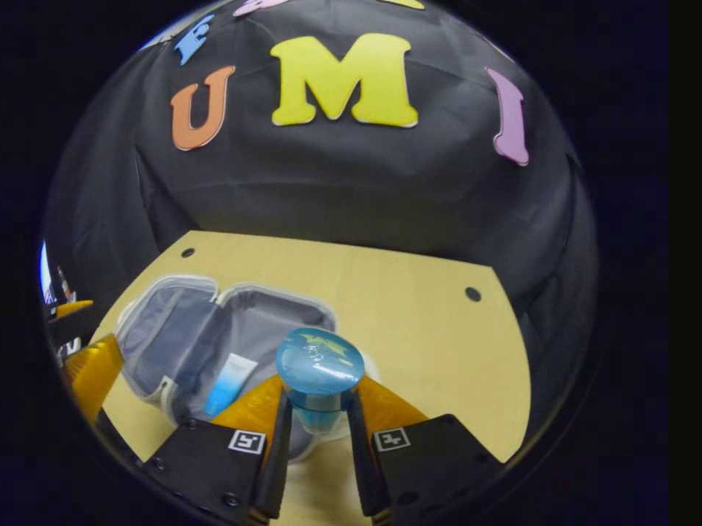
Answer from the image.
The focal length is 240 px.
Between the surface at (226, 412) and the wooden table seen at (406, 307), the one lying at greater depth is the wooden table seen at (406, 307).
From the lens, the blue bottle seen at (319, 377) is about 8.2 cm away.
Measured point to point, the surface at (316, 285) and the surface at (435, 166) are 41.1 cm apart.
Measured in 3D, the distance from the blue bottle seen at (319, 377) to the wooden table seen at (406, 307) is 40.2 cm.
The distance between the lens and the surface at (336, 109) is 41.7 cm.
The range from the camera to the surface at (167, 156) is 53.7 cm.
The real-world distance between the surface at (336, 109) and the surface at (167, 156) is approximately 62.2 cm.
